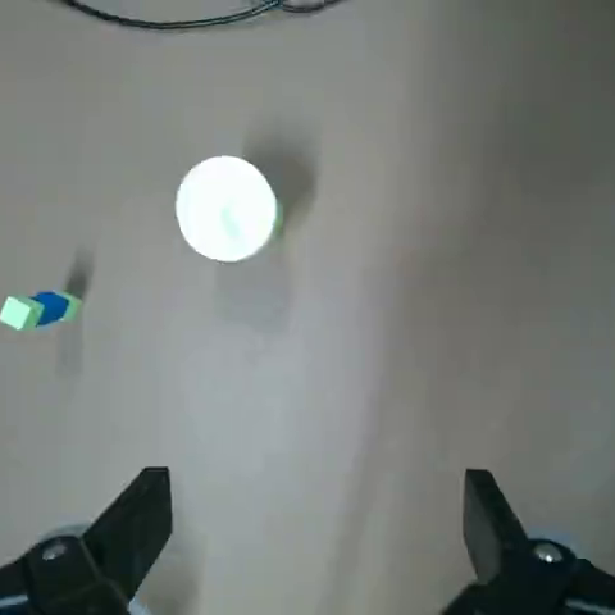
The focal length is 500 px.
Question: To stop the yellow-green cup from being pushed sideways into the small green-and-blue block at 39,311, which side of the yellow-green cup should a stopper go on, right or left, as the camera sees it?
Answer: left

Question: If you swept your eyes down from the top edge of the picture, which of the small green-and-blue block at 39,311 or the yellow-green cup would you come to first?
Answer: the yellow-green cup

Question: Drawing a vertical divider line midway between the small green-and-blue block at 39,311 and the yellow-green cup, which side of it is the yellow-green cup on, right or left?
Answer: right

